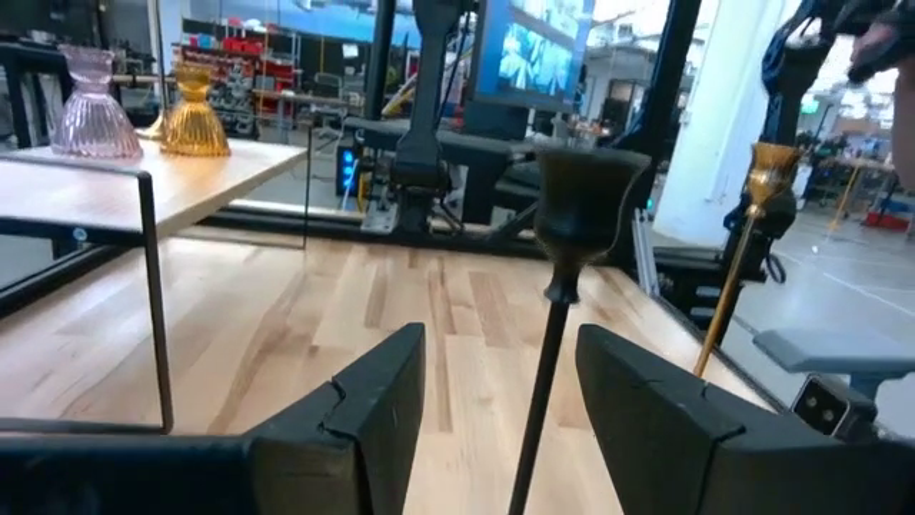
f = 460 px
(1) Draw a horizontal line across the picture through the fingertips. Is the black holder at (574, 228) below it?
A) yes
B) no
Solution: B) no
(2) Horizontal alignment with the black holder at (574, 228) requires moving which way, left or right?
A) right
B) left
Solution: A) right
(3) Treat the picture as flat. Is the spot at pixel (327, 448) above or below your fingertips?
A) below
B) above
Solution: A) below
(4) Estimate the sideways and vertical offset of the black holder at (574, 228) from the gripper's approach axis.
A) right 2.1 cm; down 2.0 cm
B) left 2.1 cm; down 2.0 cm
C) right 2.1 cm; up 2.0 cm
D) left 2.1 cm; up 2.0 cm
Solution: C) right 2.1 cm; up 2.0 cm
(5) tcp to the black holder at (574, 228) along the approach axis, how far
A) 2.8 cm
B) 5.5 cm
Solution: A) 2.8 cm
